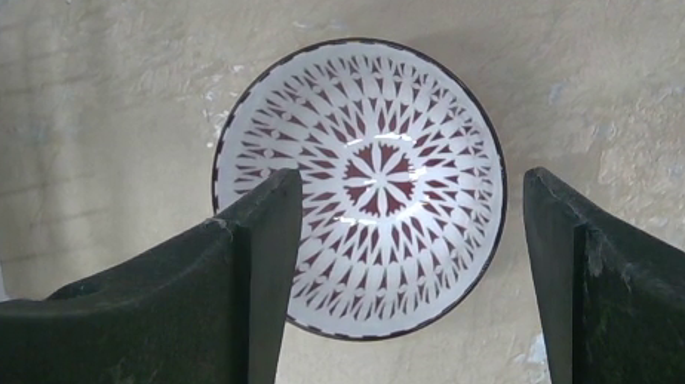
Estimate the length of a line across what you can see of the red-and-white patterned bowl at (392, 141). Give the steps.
Actual size ≈ 11.4 cm
Edges: (282, 60), (450, 309)
Apparent size = √((450 - 282)² + (309 - 60)²) = 300 px
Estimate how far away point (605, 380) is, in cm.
8.5
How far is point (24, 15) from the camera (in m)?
0.307
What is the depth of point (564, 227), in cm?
10.8
